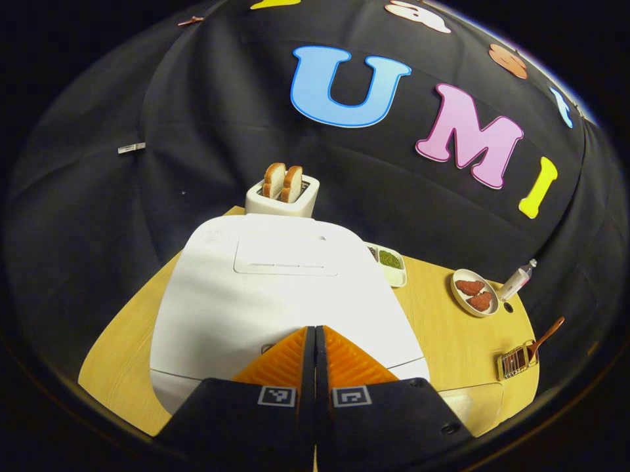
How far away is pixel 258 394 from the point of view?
6.0cm

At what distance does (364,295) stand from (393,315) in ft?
0.125

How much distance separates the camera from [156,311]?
28.2 centimetres

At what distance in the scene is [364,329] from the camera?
0.163m

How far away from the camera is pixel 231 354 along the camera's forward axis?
0.405 ft

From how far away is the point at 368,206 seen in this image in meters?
0.618

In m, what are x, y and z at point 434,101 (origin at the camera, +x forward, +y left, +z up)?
(0.396, -0.334, 0.430)

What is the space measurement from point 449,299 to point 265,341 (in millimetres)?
553

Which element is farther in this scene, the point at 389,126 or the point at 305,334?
the point at 389,126

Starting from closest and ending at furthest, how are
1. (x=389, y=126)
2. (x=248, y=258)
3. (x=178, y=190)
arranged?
1. (x=248, y=258)
2. (x=389, y=126)
3. (x=178, y=190)

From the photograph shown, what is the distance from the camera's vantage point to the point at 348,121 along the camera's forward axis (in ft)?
1.601

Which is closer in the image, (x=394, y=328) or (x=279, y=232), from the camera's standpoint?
(x=394, y=328)

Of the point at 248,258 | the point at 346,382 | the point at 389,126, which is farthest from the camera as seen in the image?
the point at 389,126

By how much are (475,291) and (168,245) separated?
115.7 centimetres

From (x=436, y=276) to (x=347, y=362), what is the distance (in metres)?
0.591

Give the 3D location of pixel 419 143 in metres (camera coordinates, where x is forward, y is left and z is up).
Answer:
(0.481, -0.293, 0.296)

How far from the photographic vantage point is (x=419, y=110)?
425mm

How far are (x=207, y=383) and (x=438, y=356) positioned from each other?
0.458 m

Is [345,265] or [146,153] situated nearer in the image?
[345,265]

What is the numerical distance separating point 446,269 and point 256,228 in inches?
25.25

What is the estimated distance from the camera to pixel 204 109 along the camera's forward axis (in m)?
0.480

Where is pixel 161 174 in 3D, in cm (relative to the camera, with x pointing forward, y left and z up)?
(58.7, 55.8, 26.3)

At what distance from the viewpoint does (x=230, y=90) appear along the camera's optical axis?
1.463 ft
